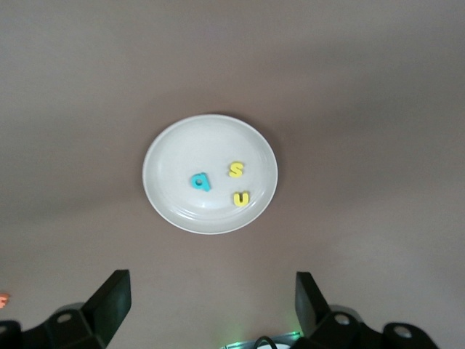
How far forward must the end effector still travel before its fingertips come level with the yellow letter at <236, 167>? Report lengths in mm. Number only.
271
If I wanted my jaws lined up with the yellow letter at <236, 167>, how far would I slide sideways? Report lengths in mm. Number only. Use signs: + is right.
17
